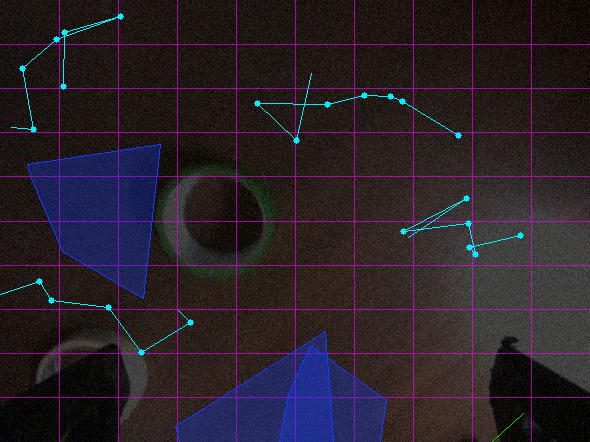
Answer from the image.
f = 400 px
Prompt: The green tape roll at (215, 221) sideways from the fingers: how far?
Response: Left: 8.6cm.

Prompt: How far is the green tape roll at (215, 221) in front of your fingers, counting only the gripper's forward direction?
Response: 25.4cm.

